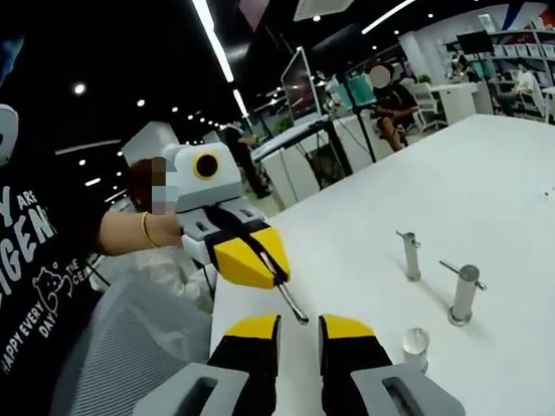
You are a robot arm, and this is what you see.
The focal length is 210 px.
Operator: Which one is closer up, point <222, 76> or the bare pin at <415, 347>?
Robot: bare pin at <415, 347>
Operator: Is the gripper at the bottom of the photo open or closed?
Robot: Open, with a gap between its jaws
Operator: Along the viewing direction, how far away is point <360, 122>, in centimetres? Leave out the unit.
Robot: 164.0
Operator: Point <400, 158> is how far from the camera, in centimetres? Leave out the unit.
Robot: 52.8
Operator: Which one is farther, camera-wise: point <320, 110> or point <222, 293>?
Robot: point <320, 110>
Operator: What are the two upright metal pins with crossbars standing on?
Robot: A white tabletop
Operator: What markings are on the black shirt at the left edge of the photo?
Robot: The black shirt has white lettering and a white line drawing of a bear on it.
